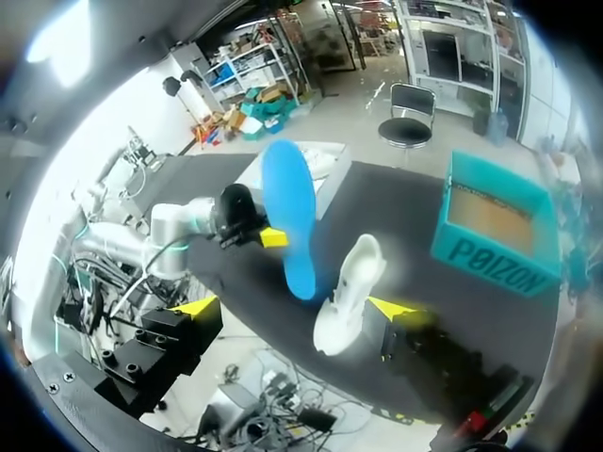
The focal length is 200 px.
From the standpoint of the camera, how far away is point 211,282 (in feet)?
2.169

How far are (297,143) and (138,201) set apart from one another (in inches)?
72.68

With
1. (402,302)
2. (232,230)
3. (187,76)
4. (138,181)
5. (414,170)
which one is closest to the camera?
(232,230)

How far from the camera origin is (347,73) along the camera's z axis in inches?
147.03

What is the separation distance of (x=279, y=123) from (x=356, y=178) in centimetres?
262.8

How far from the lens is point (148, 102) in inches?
107.71

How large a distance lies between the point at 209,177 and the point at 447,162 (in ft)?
6.618

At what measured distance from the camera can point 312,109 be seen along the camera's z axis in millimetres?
2940

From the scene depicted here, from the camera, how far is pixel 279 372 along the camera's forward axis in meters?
0.948

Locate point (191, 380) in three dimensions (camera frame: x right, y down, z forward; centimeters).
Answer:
(-87.9, 129.7, 114.1)

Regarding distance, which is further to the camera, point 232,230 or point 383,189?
point 383,189

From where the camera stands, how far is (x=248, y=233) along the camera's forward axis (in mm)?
345

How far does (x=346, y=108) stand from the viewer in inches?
102.72

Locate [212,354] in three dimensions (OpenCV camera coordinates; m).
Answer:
(-0.659, 1.006, 1.252)

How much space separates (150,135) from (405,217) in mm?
4778

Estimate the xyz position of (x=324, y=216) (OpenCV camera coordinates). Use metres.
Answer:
(0.095, -0.040, 0.645)

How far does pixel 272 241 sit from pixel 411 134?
122.9 centimetres

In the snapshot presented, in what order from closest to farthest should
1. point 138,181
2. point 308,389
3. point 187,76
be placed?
point 308,389 → point 138,181 → point 187,76

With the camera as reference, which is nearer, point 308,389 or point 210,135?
point 308,389

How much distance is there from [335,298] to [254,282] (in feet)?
0.957

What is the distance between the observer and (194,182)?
1.181m

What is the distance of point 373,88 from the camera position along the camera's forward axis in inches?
110.57

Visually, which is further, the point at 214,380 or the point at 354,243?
the point at 214,380
